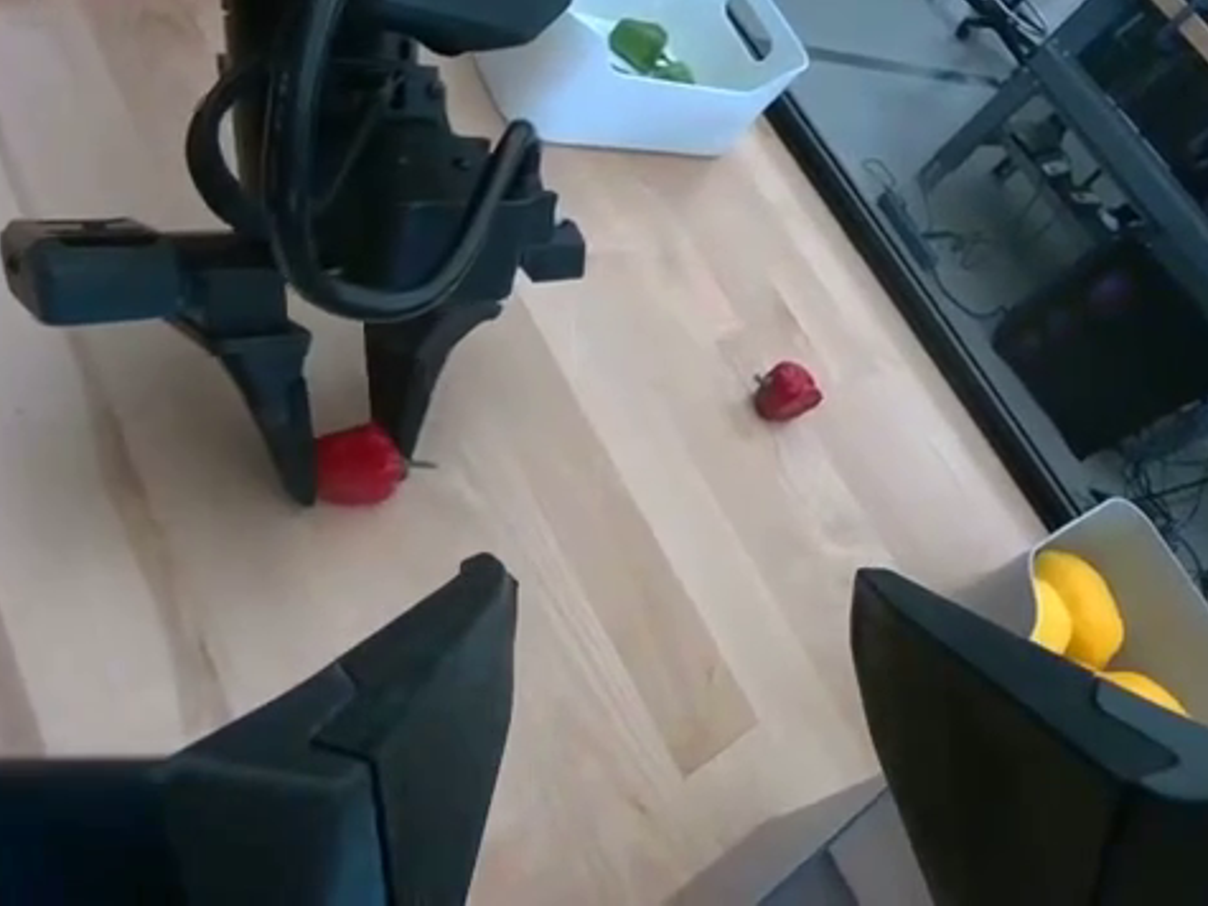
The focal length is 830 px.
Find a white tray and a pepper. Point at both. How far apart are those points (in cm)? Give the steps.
White tray: at (675, 97), depth ≈ 48.1 cm
Pepper: at (362, 466), depth ≈ 29.9 cm
Difference in the image plane ≈ 24.6 cm
Depth difference = 48.1 - 29.9 = 18.2 cm
Straight-line distance = √(difference in the image plane² + depth difference²) = √(24.6² + 18.2²) = 30.6 cm
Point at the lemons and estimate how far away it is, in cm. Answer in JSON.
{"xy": [1074, 609], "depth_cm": 42.3}
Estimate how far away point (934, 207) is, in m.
2.576
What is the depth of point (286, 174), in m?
0.228
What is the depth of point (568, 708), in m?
0.313
